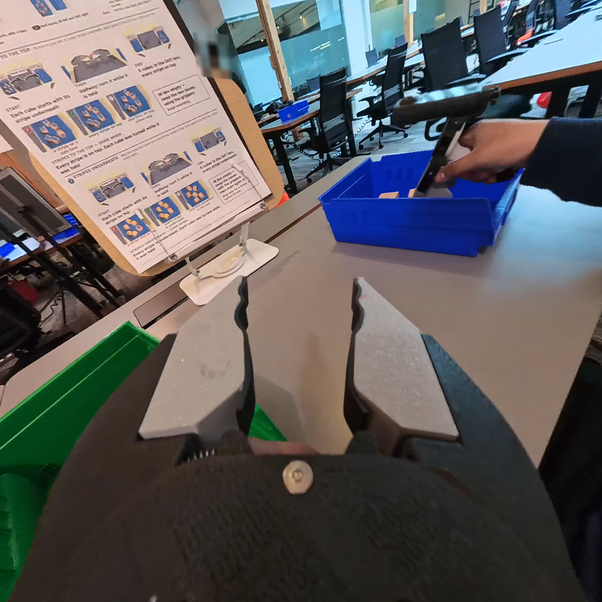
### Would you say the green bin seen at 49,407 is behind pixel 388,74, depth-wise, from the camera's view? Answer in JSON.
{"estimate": false}

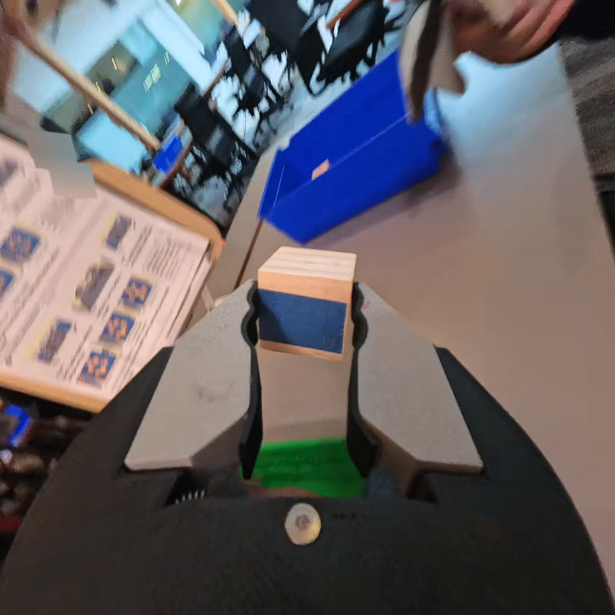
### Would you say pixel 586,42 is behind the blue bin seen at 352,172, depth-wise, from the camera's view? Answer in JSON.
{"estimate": true}

